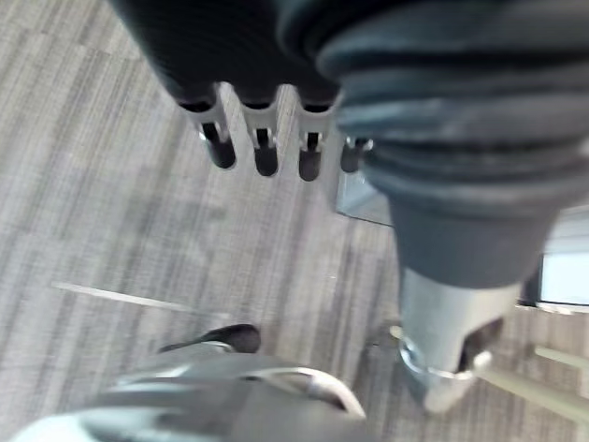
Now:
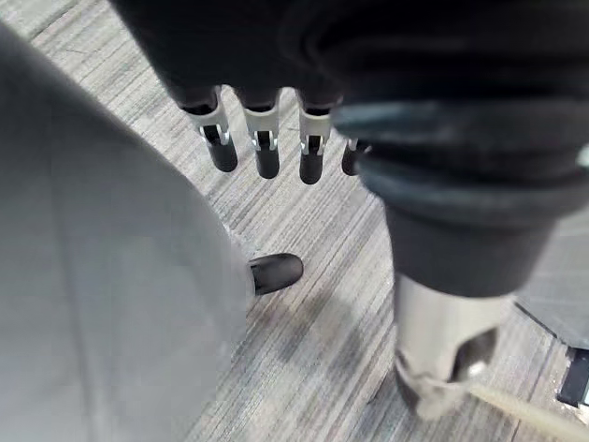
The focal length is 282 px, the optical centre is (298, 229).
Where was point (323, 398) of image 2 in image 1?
hidden
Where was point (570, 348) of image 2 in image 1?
hidden
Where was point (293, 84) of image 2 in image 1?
on the gripper
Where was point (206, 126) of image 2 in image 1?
on the gripper
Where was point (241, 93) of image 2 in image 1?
on the gripper
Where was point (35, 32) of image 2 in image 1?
out of view
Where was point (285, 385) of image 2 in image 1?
hidden
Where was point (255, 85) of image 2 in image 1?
on the gripper
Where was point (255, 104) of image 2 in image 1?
on the gripper
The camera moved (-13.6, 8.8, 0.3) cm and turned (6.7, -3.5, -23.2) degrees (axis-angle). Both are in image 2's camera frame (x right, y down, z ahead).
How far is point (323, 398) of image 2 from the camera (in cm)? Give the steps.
Same point in image 1: hidden, so can't triangulate
Depth ≈ 50.3 cm
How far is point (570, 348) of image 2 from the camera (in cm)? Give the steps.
Same point in image 1: hidden, so can't triangulate
Depth ≈ 60.3 cm
